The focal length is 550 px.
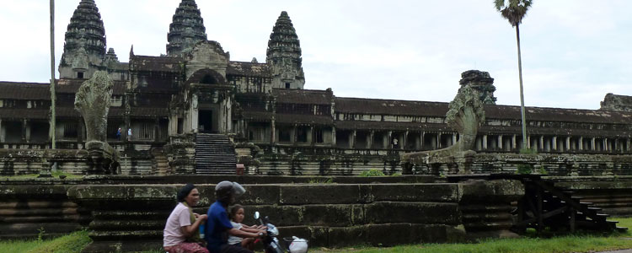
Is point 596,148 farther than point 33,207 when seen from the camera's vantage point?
Yes

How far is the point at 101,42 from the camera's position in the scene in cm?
6331

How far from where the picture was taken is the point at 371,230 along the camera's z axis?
810 centimetres

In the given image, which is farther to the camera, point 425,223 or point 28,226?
point 28,226

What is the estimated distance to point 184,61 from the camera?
1523 inches

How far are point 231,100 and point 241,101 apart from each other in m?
3.08

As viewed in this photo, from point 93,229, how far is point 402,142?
39.3m

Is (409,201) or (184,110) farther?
(184,110)

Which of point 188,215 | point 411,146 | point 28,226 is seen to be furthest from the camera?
point 411,146

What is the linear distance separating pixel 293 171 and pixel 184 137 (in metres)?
7.14

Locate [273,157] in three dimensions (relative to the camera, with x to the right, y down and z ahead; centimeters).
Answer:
(-263, 190, 3381)

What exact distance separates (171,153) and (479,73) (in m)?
45.3

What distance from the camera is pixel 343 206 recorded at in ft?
26.6

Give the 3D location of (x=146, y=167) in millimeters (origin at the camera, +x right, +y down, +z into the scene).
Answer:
(-11090, 2669, 35688)

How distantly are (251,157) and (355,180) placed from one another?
17.7 m

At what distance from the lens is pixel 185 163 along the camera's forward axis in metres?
29.1

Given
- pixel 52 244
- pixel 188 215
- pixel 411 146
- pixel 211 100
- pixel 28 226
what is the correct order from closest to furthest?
pixel 188 215, pixel 52 244, pixel 28 226, pixel 211 100, pixel 411 146

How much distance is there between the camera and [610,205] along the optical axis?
43.2ft

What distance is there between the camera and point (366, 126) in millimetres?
43125

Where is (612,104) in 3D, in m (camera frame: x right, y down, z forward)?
(32.59, -2.46, 60.12)

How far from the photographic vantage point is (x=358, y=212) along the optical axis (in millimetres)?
8148

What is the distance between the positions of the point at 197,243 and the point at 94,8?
213 ft

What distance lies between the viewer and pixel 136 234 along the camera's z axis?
292 inches
